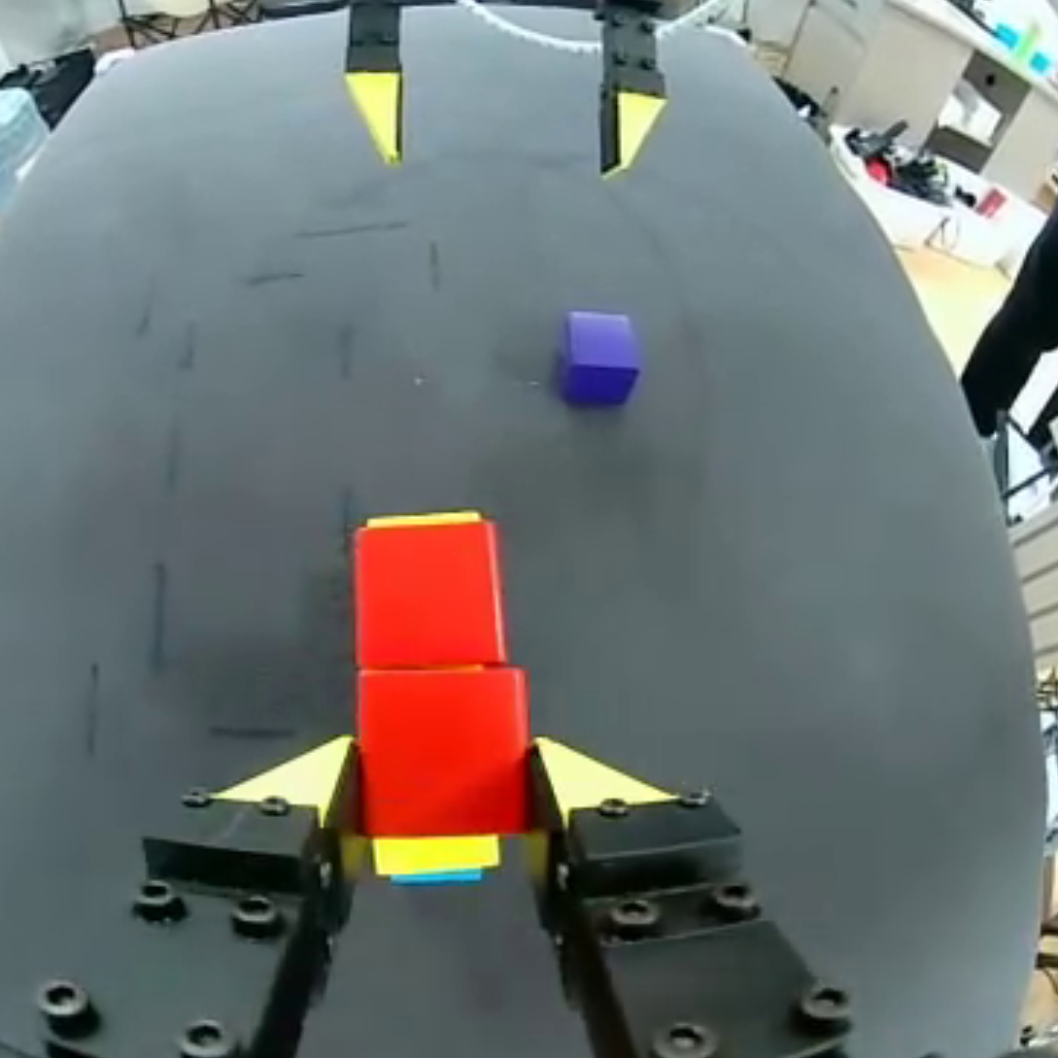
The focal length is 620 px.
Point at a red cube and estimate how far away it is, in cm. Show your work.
Pixel: (444, 735)
Opposite edges: (359, 751), (526, 751)
Apparent size = 526 - 359 = 167 px
Actual size ≈ 2.9 cm
Distance from the camera = focal length · actual size / apparent size = 620 · 2.9 / 167 = 10.8 cm
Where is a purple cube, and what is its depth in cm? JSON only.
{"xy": [598, 377], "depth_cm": 26.2}
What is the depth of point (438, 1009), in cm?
18.2
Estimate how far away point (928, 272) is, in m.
1.367
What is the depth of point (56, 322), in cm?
30.8
